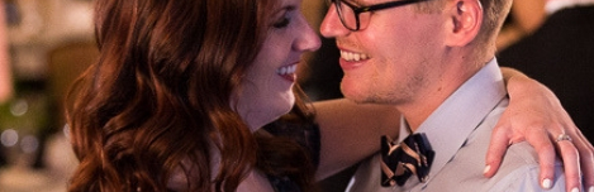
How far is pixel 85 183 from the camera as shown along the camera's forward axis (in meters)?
1.70

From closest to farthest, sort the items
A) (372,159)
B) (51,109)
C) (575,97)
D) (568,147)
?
1. (568,147)
2. (372,159)
3. (575,97)
4. (51,109)

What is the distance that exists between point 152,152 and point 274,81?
0.18m

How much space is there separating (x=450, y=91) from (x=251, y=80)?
0.25m

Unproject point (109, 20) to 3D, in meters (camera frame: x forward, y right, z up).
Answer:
(1.68, -0.23, 0.09)

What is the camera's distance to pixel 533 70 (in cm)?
251

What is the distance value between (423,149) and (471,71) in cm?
12

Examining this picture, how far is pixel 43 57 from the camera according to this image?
826 centimetres

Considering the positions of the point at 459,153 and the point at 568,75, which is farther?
the point at 568,75

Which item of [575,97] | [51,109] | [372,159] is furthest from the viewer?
[51,109]

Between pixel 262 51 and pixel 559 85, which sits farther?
pixel 559 85

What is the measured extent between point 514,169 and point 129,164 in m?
0.46

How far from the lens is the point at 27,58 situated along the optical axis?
8.26 meters

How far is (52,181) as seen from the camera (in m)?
4.61

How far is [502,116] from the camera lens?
1.65m

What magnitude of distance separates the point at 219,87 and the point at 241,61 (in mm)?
41

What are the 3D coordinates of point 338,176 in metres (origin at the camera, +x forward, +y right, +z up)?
(2.20, 0.07, -0.13)

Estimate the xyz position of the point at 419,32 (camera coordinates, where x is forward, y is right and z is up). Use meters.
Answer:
(1.65, 0.15, 0.08)

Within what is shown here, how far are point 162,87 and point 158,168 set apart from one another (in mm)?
96

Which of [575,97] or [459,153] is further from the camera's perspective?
[575,97]

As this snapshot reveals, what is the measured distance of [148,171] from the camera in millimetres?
1643

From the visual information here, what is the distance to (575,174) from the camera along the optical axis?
1542 millimetres

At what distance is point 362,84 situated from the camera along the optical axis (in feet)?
5.47
